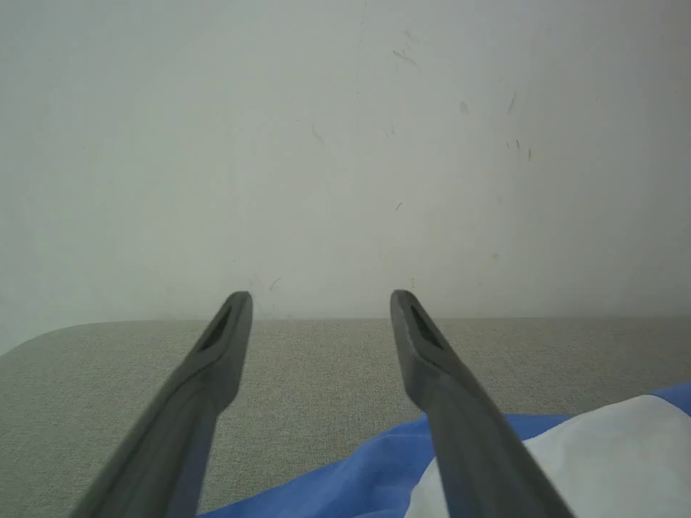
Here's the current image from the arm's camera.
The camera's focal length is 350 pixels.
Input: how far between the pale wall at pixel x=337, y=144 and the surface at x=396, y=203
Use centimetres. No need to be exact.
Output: 12
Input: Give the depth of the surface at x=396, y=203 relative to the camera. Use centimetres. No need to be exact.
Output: 52
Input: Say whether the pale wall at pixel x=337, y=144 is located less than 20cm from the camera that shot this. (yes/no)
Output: no
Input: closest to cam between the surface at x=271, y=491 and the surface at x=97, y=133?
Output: surface at x=271, y=491
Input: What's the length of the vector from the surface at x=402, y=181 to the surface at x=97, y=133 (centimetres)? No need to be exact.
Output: 45
